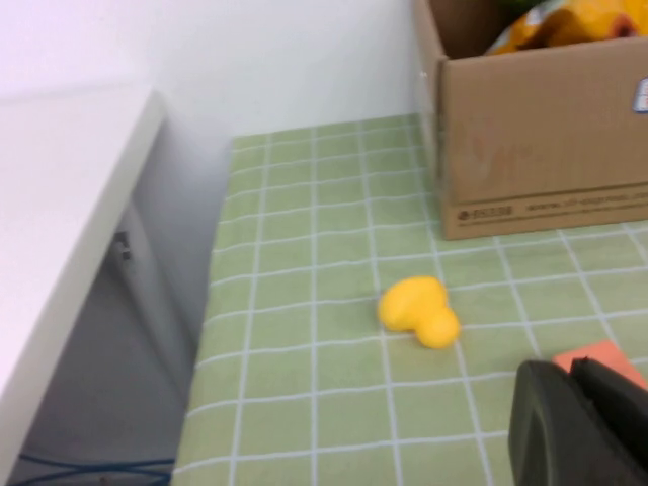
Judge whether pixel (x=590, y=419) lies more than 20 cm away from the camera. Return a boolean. false
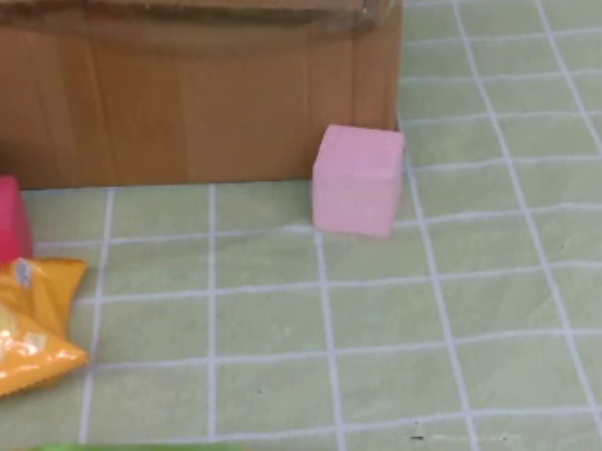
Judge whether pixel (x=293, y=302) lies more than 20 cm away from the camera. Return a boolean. true
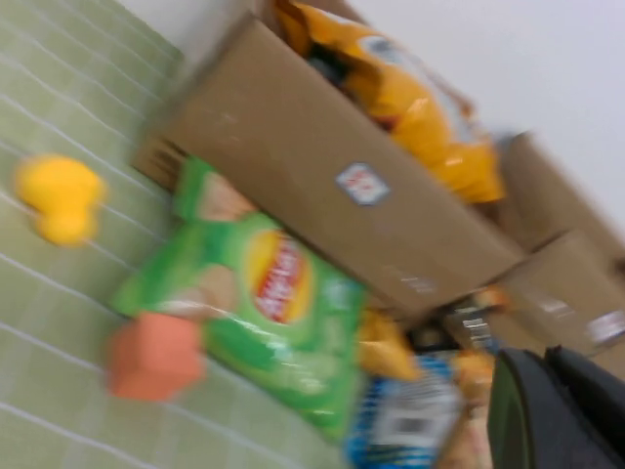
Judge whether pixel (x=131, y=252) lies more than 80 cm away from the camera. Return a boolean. false
